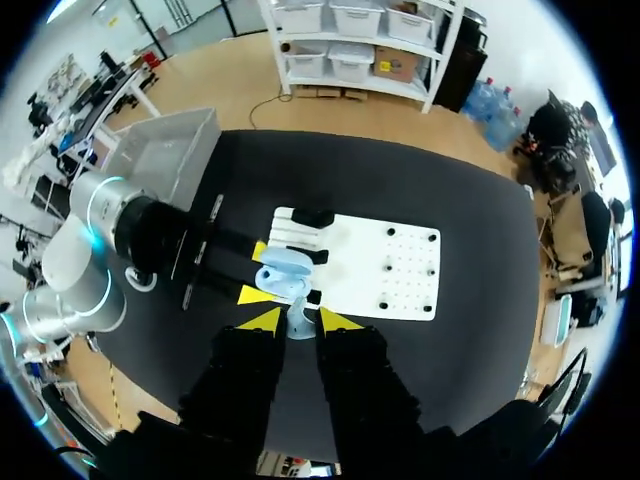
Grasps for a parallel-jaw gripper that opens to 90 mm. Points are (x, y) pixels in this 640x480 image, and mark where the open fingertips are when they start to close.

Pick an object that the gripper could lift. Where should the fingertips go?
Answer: [[310, 241], [319, 204]]

